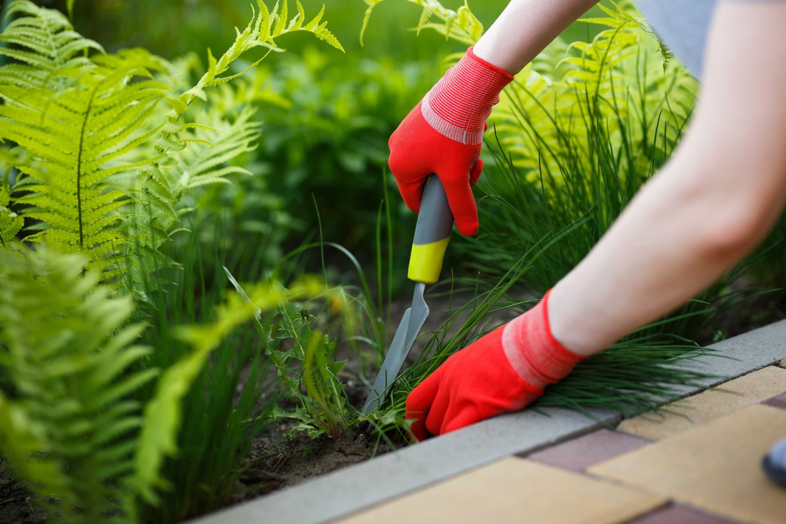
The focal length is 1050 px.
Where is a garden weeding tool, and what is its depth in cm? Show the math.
Position in the image: (422, 276)
Edges: (368, 413), (441, 182)
Span in pixels = √((441 − 368)² + (413 − 182)²) = 242 px
Real span ≈ 25.9 cm
Depth = focal length × real span ÷ span in pixels = 1050 × 25.9 ÷ 242 = 112.4 cm
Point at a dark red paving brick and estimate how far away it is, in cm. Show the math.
Position in the image: (588, 449)
Edges: (527, 457), (648, 440)
Span in pixels = √((648 − 527)² + (457 − 440)²) = 122 px
Real span ≈ 11.0 cm
Depth = focal length × real span ÷ span in pixels = 1050 × 11.0 ÷ 122 = 94.7 cm
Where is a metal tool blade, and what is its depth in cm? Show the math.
Position in the image: (399, 348)
Edges: (366, 414), (424, 285)
Span in pixels = √((424 − 366)² + (414 − 285)²) = 141 px
Real span ≈ 15.0 cm
Depth = focal length × real span ÷ span in pixels = 1050 × 15.0 ÷ 141 = 111.7 cm
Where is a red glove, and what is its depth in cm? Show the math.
Position in the image: (448, 136)
Edges: (416, 211), (471, 48)
Span in pixels = √((471 − 416)² + (211 − 48)²) = 172 px
Real span ≈ 18.3 cm
Depth = focal length × real span ÷ span in pixels = 1050 × 18.3 ÷ 172 = 111.7 cm
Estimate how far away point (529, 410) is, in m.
1.01
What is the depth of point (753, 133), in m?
0.79
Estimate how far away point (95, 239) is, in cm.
110.1
